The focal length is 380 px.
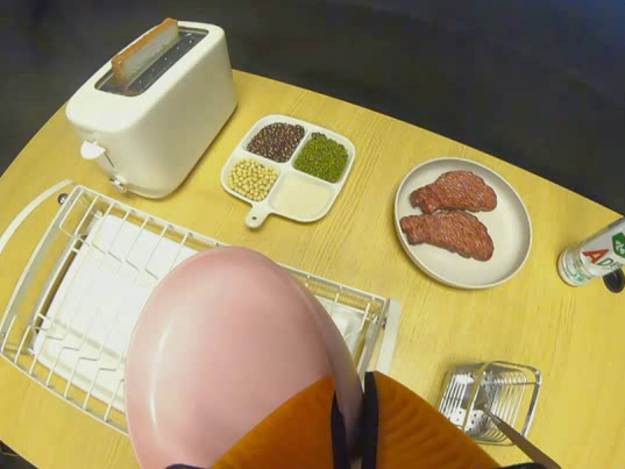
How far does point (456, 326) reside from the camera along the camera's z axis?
42.3cm

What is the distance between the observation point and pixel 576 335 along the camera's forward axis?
0.417m

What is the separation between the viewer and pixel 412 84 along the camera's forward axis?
528 millimetres

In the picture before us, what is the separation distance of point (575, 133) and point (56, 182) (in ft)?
2.652

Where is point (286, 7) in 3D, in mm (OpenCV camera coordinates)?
(-49, -385, 472)

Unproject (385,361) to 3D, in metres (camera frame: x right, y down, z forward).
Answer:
(0.057, 0.119, 0.290)

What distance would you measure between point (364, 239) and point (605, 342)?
1.309 ft

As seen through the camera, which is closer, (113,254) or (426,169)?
(113,254)

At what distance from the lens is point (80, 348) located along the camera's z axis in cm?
37.2

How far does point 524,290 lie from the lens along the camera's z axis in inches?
17.63

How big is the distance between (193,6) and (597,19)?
61.0cm

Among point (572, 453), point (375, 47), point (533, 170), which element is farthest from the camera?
point (533, 170)

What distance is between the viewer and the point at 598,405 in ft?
1.196

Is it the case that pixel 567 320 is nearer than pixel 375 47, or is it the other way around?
pixel 567 320

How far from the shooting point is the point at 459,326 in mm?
423

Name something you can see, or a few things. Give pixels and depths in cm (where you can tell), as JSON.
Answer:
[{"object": "spoon handle", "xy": [525, 446]}, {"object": "small wire basket", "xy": [489, 399]}, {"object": "pink plate", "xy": [222, 352]}, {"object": "white wire dish rack", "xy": [87, 296]}, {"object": "white toaster", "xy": [157, 109], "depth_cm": 36.9}]

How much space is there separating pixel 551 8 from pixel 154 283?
24.20 inches

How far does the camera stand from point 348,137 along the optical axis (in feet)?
1.820
